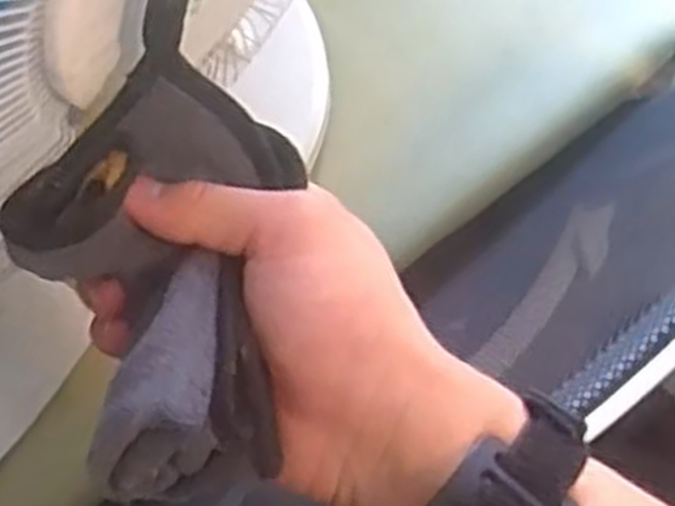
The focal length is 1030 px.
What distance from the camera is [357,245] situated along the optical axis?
1.032 feet

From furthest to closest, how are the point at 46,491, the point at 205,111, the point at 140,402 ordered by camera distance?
the point at 46,491, the point at 205,111, the point at 140,402

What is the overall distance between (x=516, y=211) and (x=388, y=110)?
10.7 centimetres

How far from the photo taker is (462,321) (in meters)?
0.683

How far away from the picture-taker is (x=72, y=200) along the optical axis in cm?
32.4

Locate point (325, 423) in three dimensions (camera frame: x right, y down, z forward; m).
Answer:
(-0.004, 0.051, 0.313)

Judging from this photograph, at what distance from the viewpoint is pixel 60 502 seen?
638 millimetres

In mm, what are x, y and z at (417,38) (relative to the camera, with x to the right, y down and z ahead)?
(52, -140, 667)

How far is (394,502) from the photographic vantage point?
30.7cm

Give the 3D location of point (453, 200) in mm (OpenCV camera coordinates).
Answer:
(73, -33, 653)

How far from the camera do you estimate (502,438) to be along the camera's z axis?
30.3cm

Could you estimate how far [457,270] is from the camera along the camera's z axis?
2.203 feet

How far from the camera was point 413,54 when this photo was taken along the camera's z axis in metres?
0.664

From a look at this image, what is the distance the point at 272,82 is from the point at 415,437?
1.129 feet

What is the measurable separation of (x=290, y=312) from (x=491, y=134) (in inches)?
15.07

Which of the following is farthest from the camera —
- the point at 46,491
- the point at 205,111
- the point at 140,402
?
the point at 46,491

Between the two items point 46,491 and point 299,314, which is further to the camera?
point 46,491

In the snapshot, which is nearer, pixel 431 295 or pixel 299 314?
pixel 299 314

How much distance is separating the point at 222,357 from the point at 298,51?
35.2 centimetres

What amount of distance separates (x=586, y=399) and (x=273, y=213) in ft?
0.637

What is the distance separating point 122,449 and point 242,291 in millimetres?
59

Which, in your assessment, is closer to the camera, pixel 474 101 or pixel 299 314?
pixel 299 314

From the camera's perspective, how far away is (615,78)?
0.663 meters
